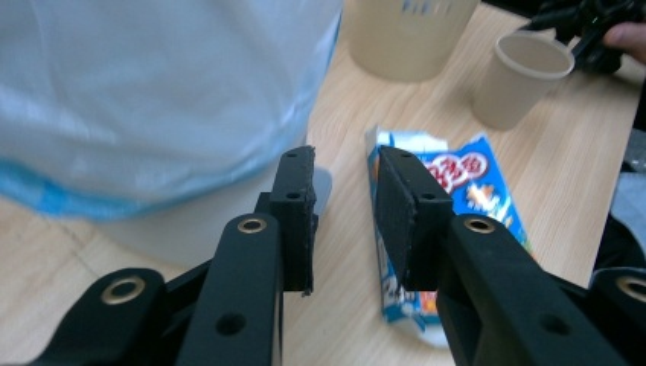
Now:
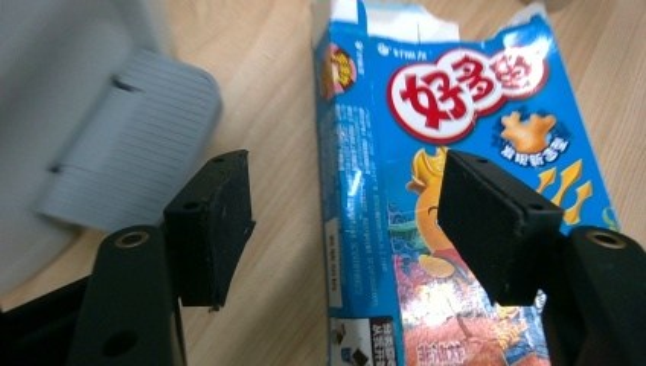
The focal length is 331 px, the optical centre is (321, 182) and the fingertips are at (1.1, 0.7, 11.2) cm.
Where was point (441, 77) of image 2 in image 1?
[434, 168]
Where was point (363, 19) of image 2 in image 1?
[392, 142]
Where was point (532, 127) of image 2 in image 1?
[482, 191]
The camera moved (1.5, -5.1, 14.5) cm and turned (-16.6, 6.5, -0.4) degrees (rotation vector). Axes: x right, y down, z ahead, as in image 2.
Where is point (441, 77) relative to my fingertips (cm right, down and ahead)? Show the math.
In image 1: (434, 168)
Lens distortion: small
With the camera's turn undone = (434, 168) rotated by (16.6, -6.5, 0.4) degrees = (399, 71)
Shift in x = 399 − 441 = -42 px
Pixels from centre = 399 − 321 = 78 px
Depth = (focal length × move right − pixels from centre × move ahead) / shift = (331 × 1.5 − 78 × 14.5) / (-42) = (496.5 − 1131) / (-42) = -634.5 / (-42) = 15.1 cm
Right of the camera = (x − centre x) × depth / focal length = (441 − 321) × 15.1 / 331 = 5.5 cm
Down from the camera = (y − centre y) × depth / focal length = (77 − 182) × 15.1 / 331 = -4.8 cm
Offset = (right, down, depth) − fingertips = (5.5, -4.8, 15.1) − (1.1, 0.7, 11.2) = (4.4, -5.5, 3.9) cm
Between the fingers? no
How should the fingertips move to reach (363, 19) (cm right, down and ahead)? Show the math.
In image 1: (392, 142)
Lens distortion: small, but the shift is too small to rely on once the turn is undone
Depth by eye ≈ 15.6 cm
Right of the camera = (x − centre x) × depth / focal length = (363 − 321) × 15.6 / 331 = 2.0 cm
Down from the camera = (y − centre y) × depth / focal length = (19 − 182) × 15.6 / 331 = -7.7 cm
Offset = (right, down, depth) − fingertips = (2.0, -7.7, 15.6) − (1.1, 0.7, 11.2) = (0.9, -8.4, 4.4) cm
Between the fingers? no
